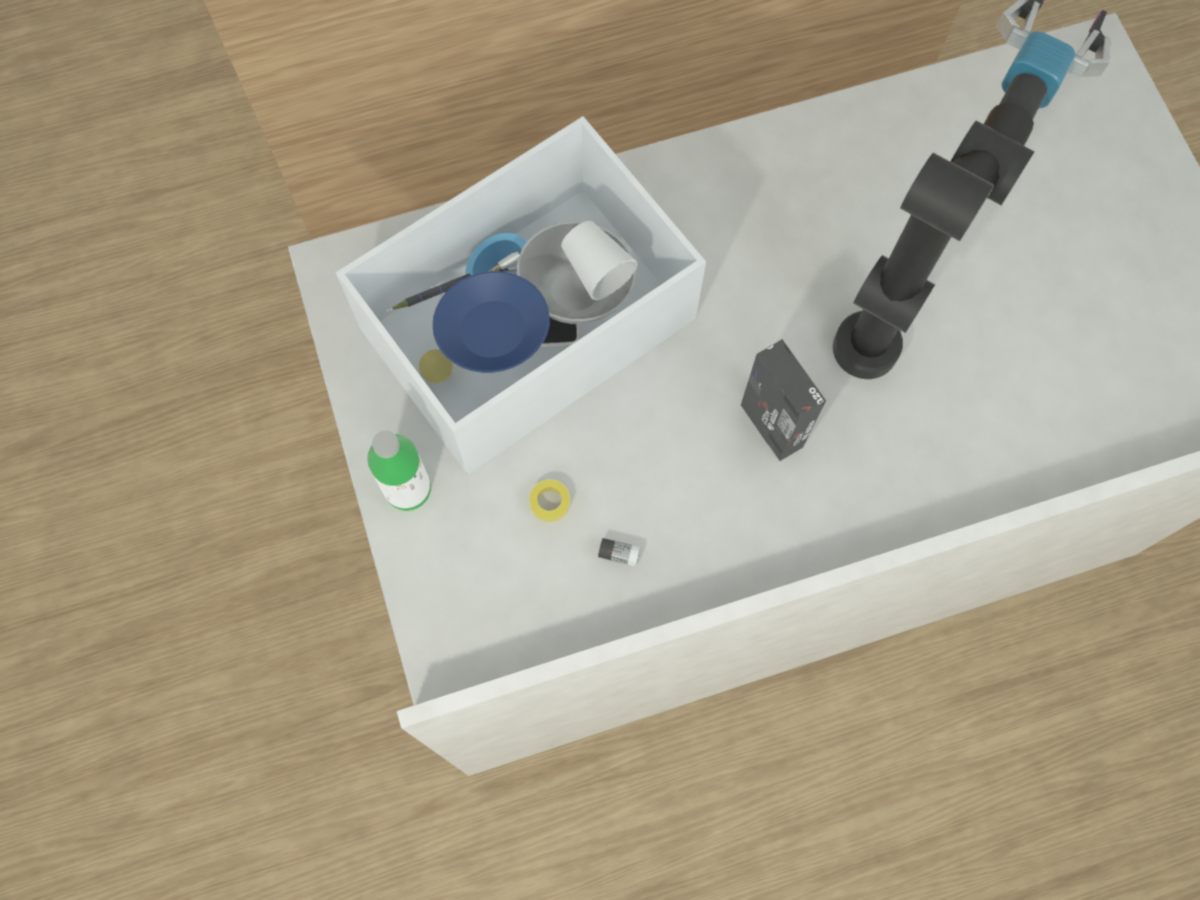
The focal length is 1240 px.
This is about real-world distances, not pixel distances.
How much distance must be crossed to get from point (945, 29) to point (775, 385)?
1.261 m

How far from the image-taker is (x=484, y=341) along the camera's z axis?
156.2 cm

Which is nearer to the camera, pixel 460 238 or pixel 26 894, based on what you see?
pixel 460 238

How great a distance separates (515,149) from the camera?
232.4 cm

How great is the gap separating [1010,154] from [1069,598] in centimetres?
118.1

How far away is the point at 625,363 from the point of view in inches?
65.97

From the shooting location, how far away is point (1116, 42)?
1855 millimetres

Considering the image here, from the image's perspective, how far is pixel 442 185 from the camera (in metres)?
2.358

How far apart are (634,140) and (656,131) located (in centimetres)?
4.6

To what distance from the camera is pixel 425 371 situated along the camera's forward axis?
1641 mm

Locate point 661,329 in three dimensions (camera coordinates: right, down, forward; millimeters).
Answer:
(82, -160, 1655)

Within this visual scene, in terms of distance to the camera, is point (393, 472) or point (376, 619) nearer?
point (393, 472)

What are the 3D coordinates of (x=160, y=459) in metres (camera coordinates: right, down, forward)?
(-0.841, 0.018, 2.380)

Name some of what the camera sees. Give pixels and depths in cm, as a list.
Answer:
- cup (598, 260): 155.1 cm
- bottle (398, 470): 148.7 cm

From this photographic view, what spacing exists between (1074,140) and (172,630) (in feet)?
5.676

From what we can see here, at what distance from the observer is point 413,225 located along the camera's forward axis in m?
1.563

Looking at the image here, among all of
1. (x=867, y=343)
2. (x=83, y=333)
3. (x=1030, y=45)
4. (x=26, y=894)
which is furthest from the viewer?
(x=83, y=333)

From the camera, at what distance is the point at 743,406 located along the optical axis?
1660 millimetres
